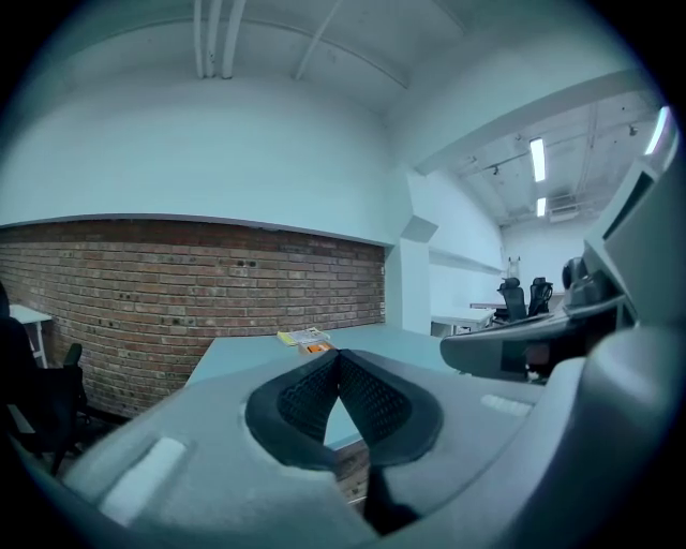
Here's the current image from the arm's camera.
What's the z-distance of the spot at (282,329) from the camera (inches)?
38.1 inches
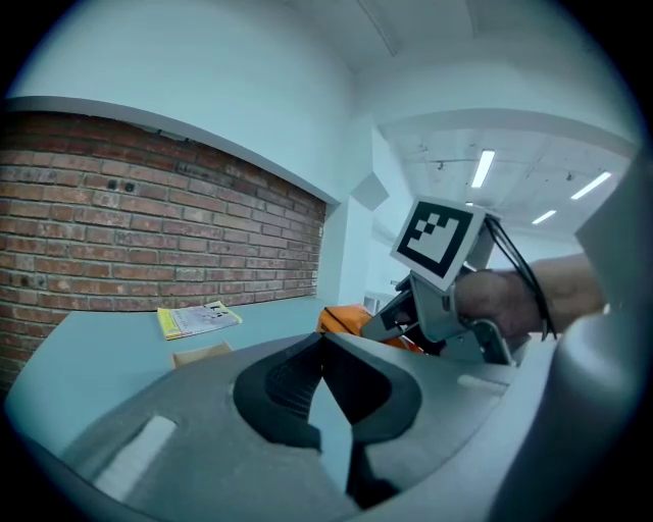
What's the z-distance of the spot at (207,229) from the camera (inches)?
21.2 inches
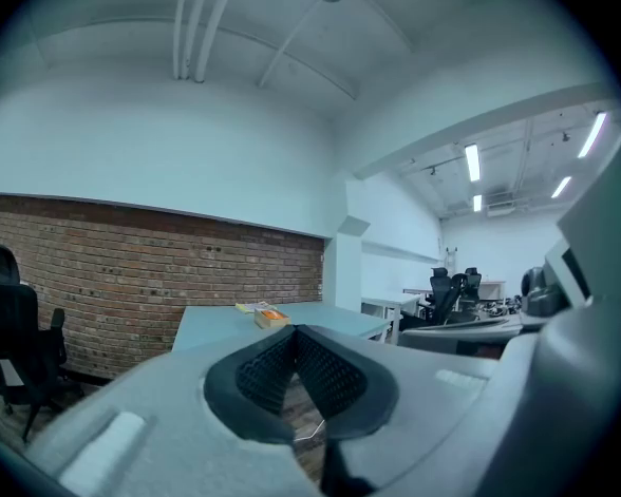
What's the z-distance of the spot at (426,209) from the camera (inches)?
164.9 inches
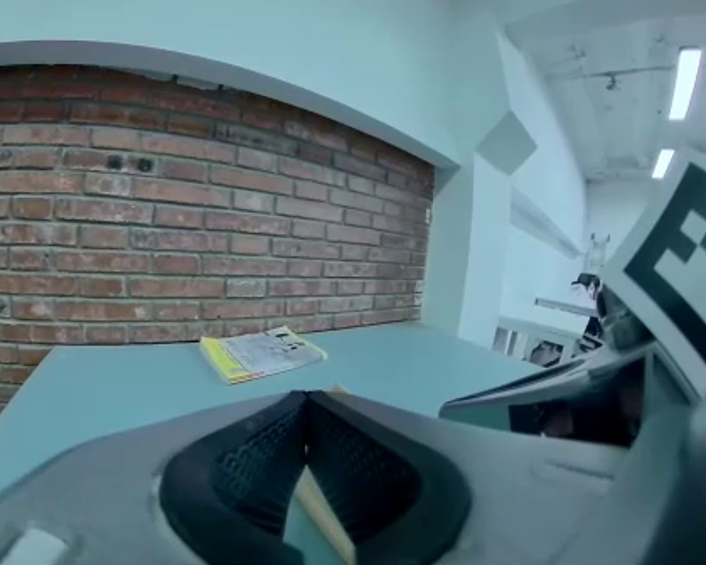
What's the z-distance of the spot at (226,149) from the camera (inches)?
21.5 inches
